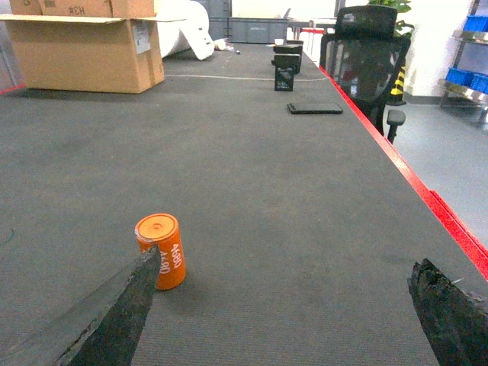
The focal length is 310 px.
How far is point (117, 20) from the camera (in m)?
0.955
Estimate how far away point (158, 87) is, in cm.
124.6
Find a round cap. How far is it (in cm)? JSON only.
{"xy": [158, 226], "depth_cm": 33.3}
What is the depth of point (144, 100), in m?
1.077
